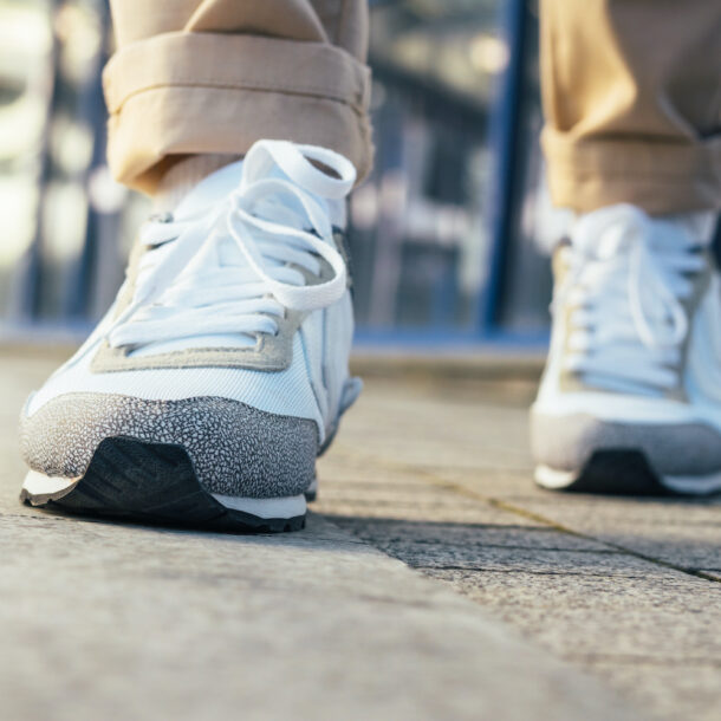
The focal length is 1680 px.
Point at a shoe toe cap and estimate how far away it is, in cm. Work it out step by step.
Location: (188, 426)
Edge pixels: (20, 423), (316, 454)
Span in the image = √((316 − 20)² + (454 − 423)²) = 298 px
Real span ≈ 10.4 cm
Distance = focal length × real span ÷ span in the image = 1680 × 10.4 ÷ 298 = 58.6 cm
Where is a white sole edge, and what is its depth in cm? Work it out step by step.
Location: (228, 501)
Edge pixels: (23, 482), (306, 508)
Span in the image = √((306 − 23)² + (508 − 482)²) = 284 px
Real span ≈ 10.1 cm
Distance = focal length × real span ÷ span in the image = 1680 × 10.1 ÷ 284 = 59.7 cm
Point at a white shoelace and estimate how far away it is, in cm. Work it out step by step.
Location: (242, 254)
Edge pixels: (112, 346), (353, 169)
Span in the image = √((353 − 112)² + (346 − 169)²) = 299 px
Real span ≈ 11.5 cm
Distance = focal length × real span ÷ span in the image = 1680 × 11.5 ÷ 299 = 64.6 cm
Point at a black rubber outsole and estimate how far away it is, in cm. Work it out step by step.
Location: (153, 492)
Edge pixels: (23, 489), (304, 520)
Span in the image = √((304 − 23)² + (520 − 489)²) = 283 px
Real span ≈ 9.7 cm
Distance = focal length × real span ÷ span in the image = 1680 × 9.7 ÷ 283 = 57.6 cm
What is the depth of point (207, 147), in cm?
67.7
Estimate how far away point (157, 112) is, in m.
0.68
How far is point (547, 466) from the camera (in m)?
0.85
